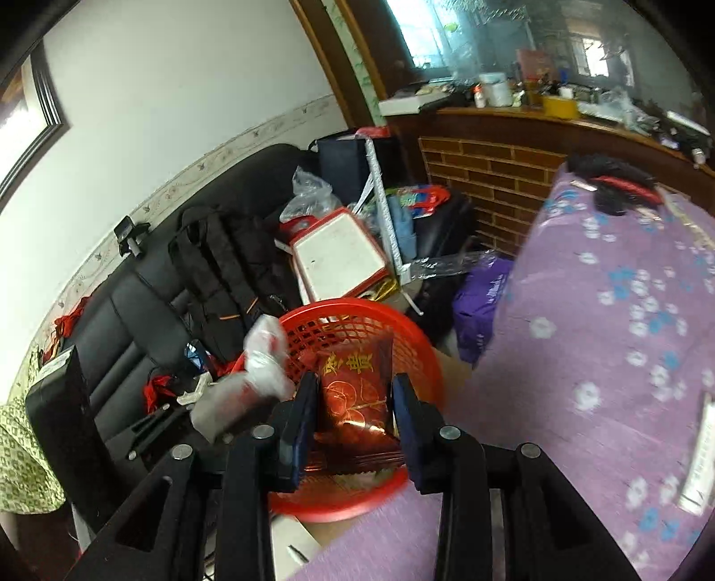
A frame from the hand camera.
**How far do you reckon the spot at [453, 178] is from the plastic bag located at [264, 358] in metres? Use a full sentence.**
Measured in 3D, the distance from the spot at [453, 178] to the plastic bag located at [264, 358] is 0.977 m.

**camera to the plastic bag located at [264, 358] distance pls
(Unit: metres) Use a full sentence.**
The range from the camera to the plastic bag located at [264, 358] is 0.178 m.

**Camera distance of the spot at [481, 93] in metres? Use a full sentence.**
The distance from the camera to the spot at [481, 93] is 0.565 m.

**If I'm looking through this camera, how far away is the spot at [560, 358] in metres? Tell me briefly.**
The depth of the spot at [560, 358] is 0.188 m.

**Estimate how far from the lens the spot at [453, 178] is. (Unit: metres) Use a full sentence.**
From the look of it, the spot at [453, 178] is 0.886 m from the camera.

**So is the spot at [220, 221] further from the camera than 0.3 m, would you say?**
Yep

